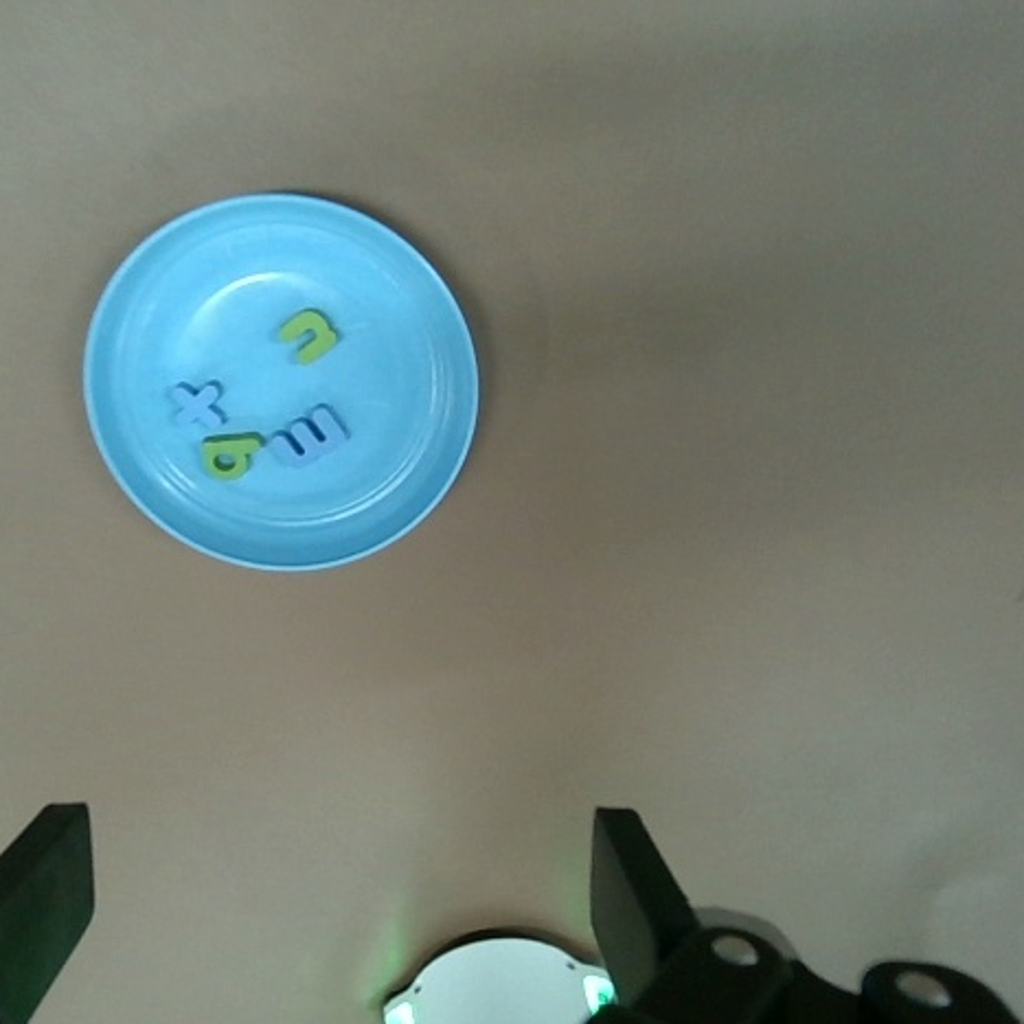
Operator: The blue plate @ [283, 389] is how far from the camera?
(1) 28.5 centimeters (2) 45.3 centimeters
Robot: (2) 45.3 centimeters
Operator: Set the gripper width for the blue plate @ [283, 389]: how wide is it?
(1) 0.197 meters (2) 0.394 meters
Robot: (1) 0.197 meters
